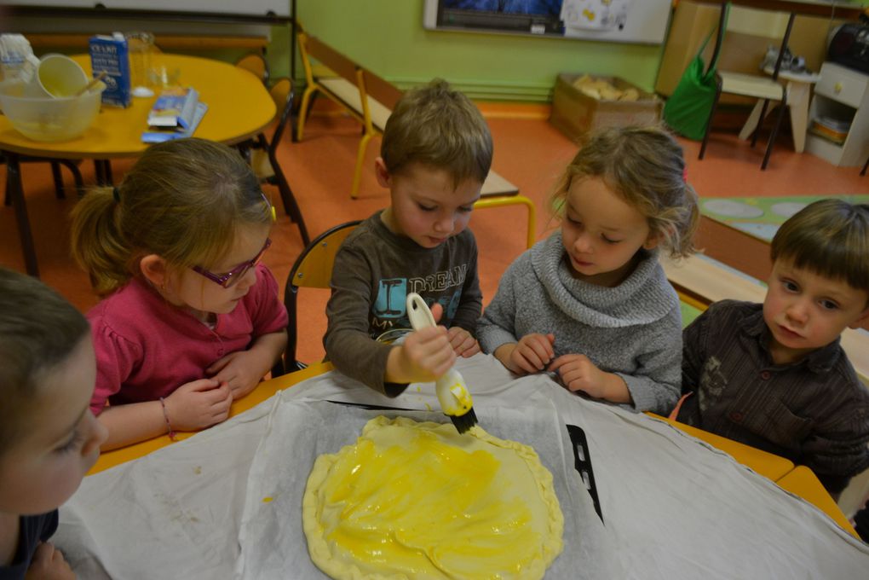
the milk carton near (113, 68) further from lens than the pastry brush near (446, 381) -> Yep.
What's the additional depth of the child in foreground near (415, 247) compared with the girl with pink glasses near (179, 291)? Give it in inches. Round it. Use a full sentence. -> Taking the girl with pink glasses near (179, 291) as the reference, the child in foreground near (415, 247) is farther away by 7 inches.
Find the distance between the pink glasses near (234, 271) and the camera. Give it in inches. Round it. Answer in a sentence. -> The distance from the camera to the pink glasses near (234, 271) comes out to 44 inches.
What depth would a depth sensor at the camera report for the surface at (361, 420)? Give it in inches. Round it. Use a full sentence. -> From the lens, the surface at (361, 420) is about 46 inches away.
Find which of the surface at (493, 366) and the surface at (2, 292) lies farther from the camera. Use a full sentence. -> Comparing the surface at (493, 366) with the surface at (2, 292), the object at greater depth is the surface at (493, 366).
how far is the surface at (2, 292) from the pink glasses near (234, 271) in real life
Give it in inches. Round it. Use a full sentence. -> Between the pink glasses near (234, 271) and the surface at (2, 292), the distance is 16 inches.
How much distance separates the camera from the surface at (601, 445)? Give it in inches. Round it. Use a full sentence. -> The distance from the camera to the surface at (601, 445) is 47 inches.
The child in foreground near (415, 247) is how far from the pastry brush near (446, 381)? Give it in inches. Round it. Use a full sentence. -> The actual distance between the pastry brush near (446, 381) and the child in foreground near (415, 247) is close to 11 inches.
